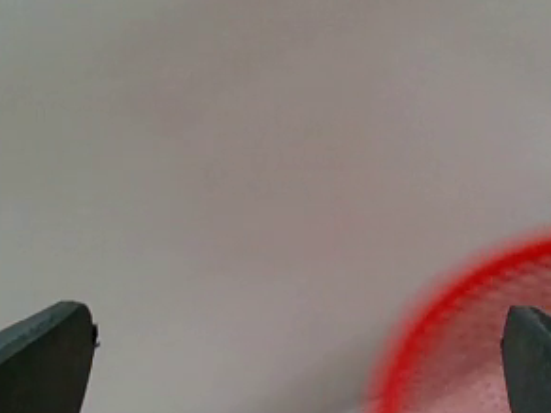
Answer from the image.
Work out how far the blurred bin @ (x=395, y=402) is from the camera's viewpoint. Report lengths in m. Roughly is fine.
I'd say 0.37 m.

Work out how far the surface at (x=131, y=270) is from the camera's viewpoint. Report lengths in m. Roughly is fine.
I'd say 0.45 m.

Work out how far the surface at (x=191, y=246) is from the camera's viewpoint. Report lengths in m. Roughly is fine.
I'd say 0.46 m.

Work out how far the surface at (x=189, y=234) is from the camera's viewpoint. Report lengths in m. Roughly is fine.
I'd say 0.45 m.

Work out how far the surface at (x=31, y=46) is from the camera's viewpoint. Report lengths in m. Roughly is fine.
I'd say 0.36 m.

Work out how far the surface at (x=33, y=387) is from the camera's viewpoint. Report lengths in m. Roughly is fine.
I'd say 0.12 m.

